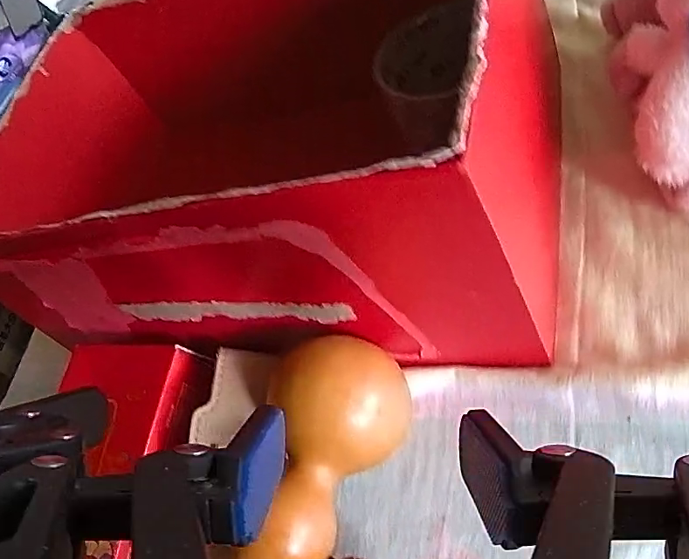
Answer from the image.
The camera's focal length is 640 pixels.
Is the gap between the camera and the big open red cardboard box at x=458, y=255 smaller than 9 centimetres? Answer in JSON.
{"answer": false}

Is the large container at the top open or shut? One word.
Open

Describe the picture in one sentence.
A gripper's two jaws are near a shiny orange gourd in front of a large open red cardboard box, with a fuzzy pink item off to the right.

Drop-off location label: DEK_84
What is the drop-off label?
It is DEK_84

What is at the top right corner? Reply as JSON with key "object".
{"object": "pink plush item"}

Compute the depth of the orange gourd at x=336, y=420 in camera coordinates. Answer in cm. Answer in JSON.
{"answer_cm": 23.3}

